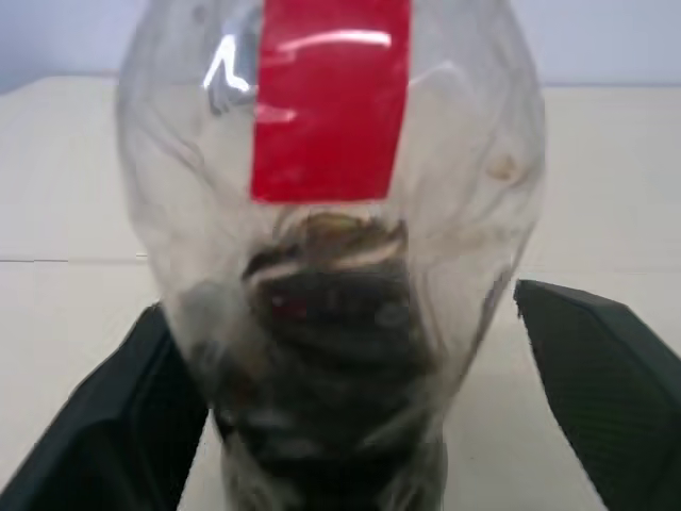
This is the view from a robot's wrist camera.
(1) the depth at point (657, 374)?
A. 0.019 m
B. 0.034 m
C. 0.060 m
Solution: C.
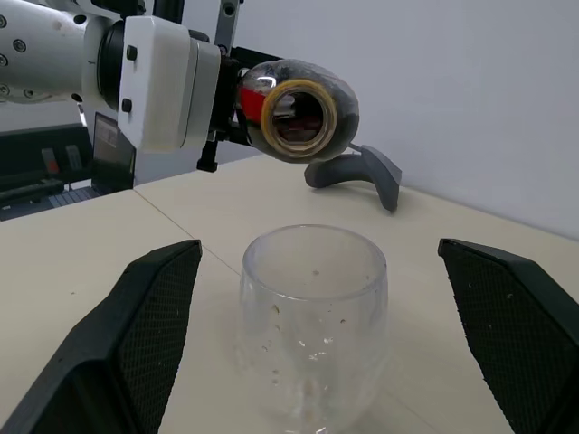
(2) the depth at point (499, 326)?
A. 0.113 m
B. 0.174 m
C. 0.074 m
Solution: C.
